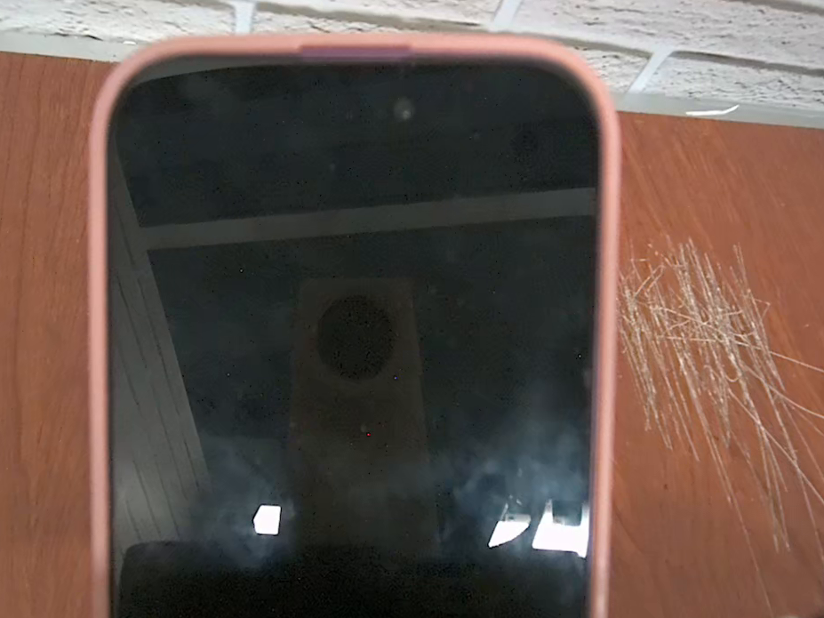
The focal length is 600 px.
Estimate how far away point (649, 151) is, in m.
0.419
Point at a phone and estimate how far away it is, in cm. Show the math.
Location: (351, 215)
Edge pixels: (96, 456), (609, 456)
Size in pixels = 609 - 96 = 513 px
Physical size ≈ 7.6 cm
Distance from the camera = focal length · physical size / size in pixels = 600 · 7.6 / 513 = 8.9 cm
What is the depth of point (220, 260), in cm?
8.3
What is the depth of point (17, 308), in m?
0.271
